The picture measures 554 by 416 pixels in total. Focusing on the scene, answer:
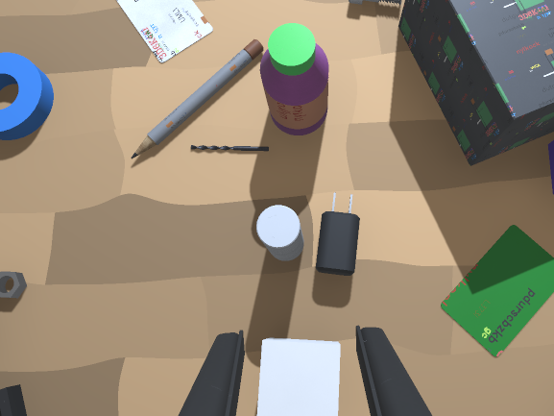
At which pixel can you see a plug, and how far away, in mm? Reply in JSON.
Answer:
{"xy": [338, 242], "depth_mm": 370}

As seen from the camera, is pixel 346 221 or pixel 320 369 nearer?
pixel 320 369

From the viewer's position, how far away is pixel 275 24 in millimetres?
440

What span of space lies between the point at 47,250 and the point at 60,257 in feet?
0.042

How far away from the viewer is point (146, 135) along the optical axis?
42.8 centimetres

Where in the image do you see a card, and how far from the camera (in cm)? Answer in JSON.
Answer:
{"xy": [504, 290], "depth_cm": 37.6}

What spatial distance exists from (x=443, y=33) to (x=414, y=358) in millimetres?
233

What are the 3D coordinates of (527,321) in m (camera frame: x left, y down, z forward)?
(-0.183, 0.083, 0.370)

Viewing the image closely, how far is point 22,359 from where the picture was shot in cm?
39.7

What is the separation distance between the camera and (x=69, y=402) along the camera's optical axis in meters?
0.388

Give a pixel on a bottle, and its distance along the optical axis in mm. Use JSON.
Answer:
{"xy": [295, 80], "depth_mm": 337}

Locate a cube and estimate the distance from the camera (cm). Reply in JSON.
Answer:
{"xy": [299, 383], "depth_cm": 32.8}

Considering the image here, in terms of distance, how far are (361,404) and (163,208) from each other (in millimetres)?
210

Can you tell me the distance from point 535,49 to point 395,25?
14.4 cm

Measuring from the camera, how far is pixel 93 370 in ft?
1.283

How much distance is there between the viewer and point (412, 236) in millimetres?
391

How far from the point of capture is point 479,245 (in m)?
0.386

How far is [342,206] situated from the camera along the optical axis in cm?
40.1

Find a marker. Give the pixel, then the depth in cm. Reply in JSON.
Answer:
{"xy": [200, 96], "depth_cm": 41.9}

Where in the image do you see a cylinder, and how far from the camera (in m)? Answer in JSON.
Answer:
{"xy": [280, 232], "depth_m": 0.327}

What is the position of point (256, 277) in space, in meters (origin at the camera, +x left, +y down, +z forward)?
(0.015, 0.053, 0.395)
